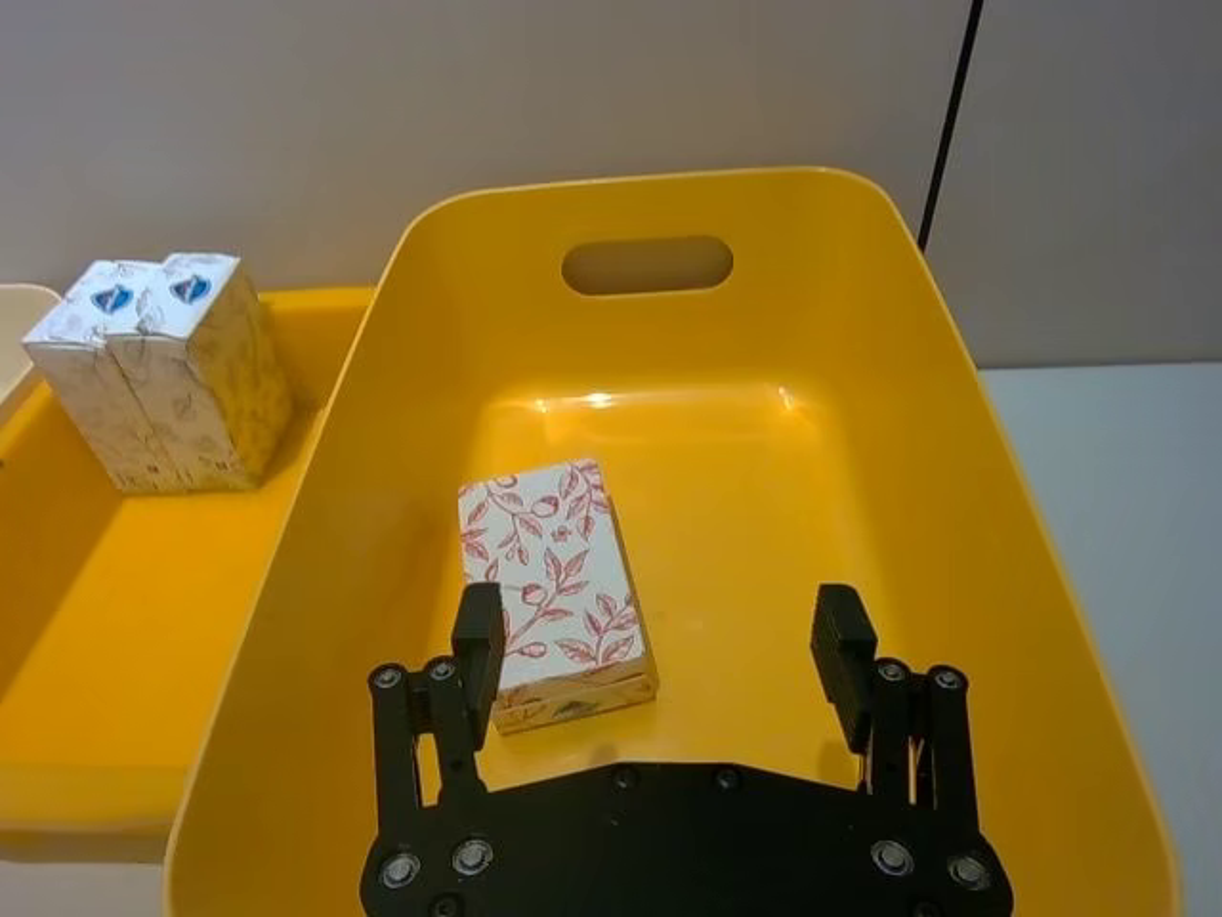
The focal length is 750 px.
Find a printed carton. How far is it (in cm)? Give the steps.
Location: (554, 589)
Edges: (522, 473), (580, 716)
Apparent size = √((580 - 522)² + (716 - 473)²) = 250 px
True size ≈ 10.2 cm
Distance from the camera = focal length × true size / apparent size = 750 × 10.2 / 250 = 30.6 cm
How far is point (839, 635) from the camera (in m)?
0.159
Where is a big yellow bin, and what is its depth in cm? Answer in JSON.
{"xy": [1070, 631], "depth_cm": 17.7}
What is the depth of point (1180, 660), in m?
0.296
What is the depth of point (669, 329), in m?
0.378
